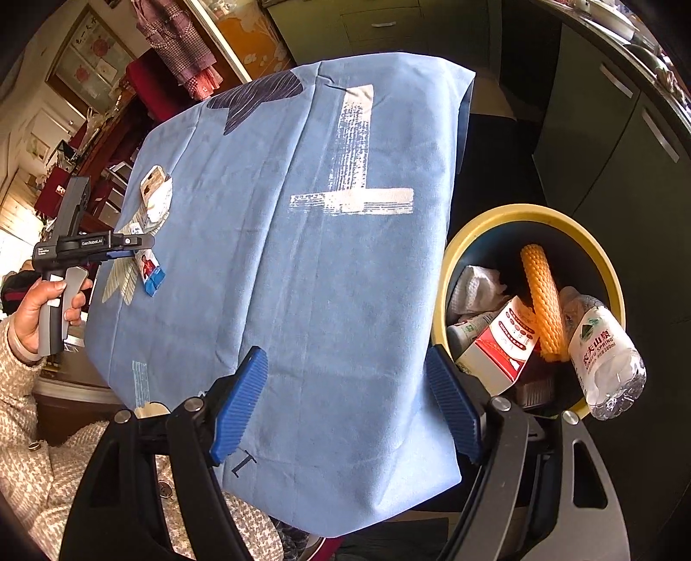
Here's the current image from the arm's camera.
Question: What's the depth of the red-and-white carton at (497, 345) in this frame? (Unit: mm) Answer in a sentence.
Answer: From the viewpoint of this photo, the red-and-white carton at (497, 345) is 198 mm away.

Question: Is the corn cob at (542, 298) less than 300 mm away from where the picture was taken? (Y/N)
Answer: Y

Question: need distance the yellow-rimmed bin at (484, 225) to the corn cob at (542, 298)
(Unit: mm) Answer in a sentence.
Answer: From the yellow-rimmed bin at (484, 225) to the corn cob at (542, 298) it is 99 mm.

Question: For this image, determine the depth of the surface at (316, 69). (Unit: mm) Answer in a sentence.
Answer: The camera sees the surface at (316, 69) at a depth of 300 mm.

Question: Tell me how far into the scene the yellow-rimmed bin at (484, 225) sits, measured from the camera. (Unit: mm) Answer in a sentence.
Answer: The yellow-rimmed bin at (484, 225) appears at a camera distance of 233 mm.

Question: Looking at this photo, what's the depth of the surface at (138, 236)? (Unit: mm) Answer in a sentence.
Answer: Relative to the camera, the surface at (138, 236) sits at a depth of 244 mm.

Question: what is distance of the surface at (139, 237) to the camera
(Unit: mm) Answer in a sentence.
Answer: Seen from the camera, the surface at (139, 237) lies at a depth of 246 mm.

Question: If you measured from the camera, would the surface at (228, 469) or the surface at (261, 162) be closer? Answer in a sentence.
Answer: In the comparison between the surface at (228, 469) and the surface at (261, 162), the closer to the camera is the surface at (228, 469).

